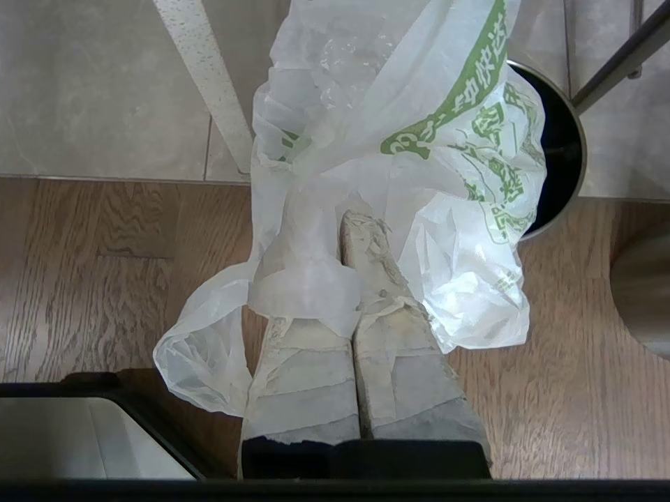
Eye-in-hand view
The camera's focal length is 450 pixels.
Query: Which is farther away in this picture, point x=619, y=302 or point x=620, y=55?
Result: point x=619, y=302
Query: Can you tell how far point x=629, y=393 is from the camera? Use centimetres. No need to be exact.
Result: 73 cm
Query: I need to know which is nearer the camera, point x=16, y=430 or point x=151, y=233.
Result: point x=16, y=430
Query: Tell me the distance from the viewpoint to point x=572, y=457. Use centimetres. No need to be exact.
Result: 71 cm
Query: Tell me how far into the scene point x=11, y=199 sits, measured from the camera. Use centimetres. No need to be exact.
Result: 73 cm
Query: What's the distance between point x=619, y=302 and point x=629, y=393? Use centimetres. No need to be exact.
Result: 14 cm
